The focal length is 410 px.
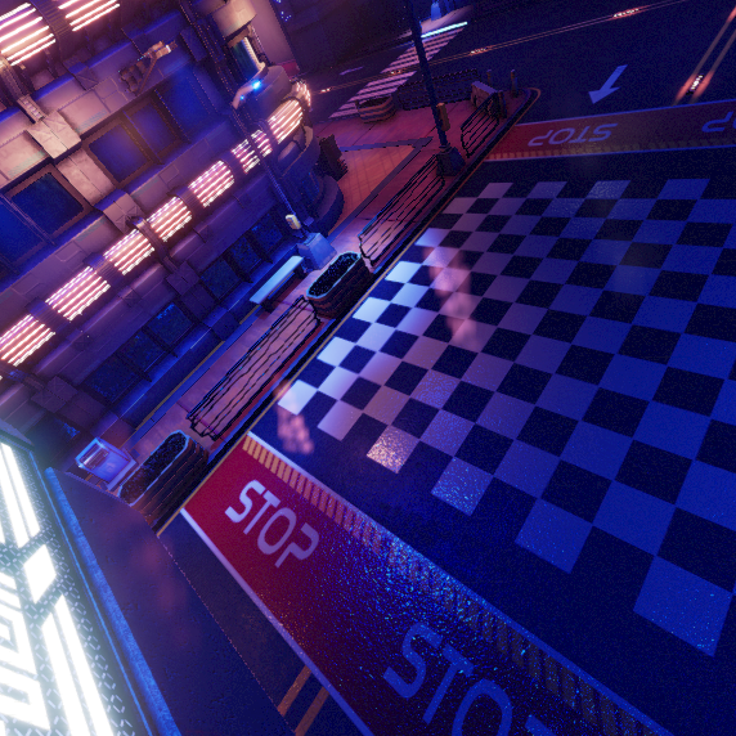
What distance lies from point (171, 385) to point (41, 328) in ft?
14.4

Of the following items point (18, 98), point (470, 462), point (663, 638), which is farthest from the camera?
point (18, 98)

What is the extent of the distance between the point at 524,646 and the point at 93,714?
6.87 metres

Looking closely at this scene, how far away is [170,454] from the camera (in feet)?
35.8

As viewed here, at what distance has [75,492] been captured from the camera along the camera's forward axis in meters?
2.47

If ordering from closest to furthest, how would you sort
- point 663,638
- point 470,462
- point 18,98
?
point 663,638 → point 470,462 → point 18,98

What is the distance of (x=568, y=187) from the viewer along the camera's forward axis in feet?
43.1

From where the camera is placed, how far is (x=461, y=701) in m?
6.25

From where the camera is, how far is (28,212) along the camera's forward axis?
424 inches

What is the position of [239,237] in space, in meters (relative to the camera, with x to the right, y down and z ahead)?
(-4.72, -4.81, 15.01)

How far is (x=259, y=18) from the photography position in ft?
138

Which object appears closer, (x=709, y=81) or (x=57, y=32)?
(x=57, y=32)

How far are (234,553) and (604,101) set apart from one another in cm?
1964

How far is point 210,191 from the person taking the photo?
12.5m

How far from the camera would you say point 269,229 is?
52.4ft

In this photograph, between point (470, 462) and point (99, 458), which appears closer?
point (470, 462)

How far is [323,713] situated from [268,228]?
14721 millimetres

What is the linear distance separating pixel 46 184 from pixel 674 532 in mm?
15980

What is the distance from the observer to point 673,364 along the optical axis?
8235 mm

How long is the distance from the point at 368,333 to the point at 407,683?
839 centimetres

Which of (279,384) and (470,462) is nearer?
(470,462)

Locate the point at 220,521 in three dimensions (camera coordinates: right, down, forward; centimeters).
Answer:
(-363, 378, 1010)

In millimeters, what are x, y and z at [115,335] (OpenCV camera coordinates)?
(-7749, -1008, 12452)
